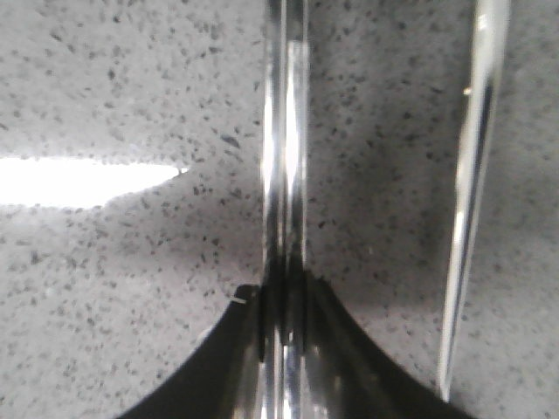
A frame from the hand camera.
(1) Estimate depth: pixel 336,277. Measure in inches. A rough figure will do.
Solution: Approx. 6 in
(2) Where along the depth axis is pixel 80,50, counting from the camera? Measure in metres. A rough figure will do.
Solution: Approx. 0.12 m
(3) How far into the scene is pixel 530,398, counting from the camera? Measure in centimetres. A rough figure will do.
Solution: Approx. 16 cm
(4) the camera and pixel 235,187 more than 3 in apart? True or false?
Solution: True
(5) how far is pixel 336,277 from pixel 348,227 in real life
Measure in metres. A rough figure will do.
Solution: Approx. 0.02 m
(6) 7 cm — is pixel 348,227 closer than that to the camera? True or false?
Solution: False
